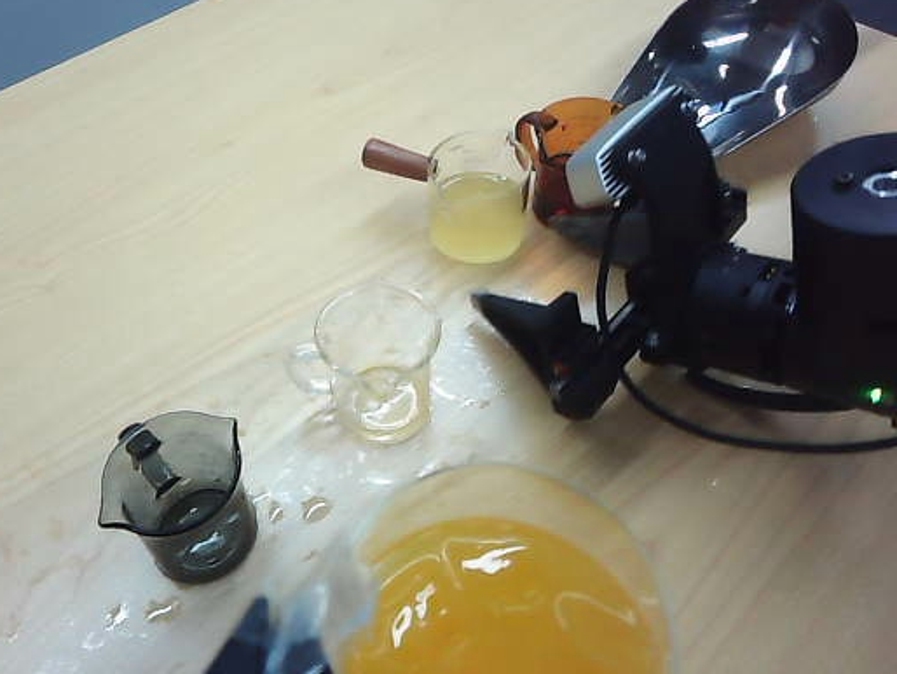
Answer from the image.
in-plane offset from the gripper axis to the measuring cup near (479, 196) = 7.8 cm right, then 8.4 cm down
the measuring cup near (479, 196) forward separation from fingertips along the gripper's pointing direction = 37.0 cm
